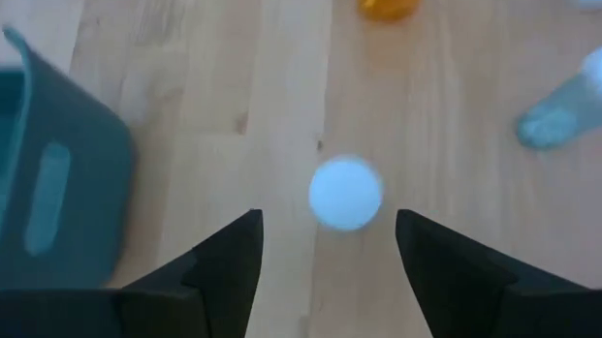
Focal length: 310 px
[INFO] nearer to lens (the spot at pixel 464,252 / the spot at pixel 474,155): The spot at pixel 464,252
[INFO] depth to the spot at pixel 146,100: 0.21m
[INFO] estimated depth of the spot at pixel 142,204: 0.19m
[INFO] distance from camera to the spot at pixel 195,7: 0.22m
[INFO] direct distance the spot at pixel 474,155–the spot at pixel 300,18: 0.13m
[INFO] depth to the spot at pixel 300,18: 0.20m
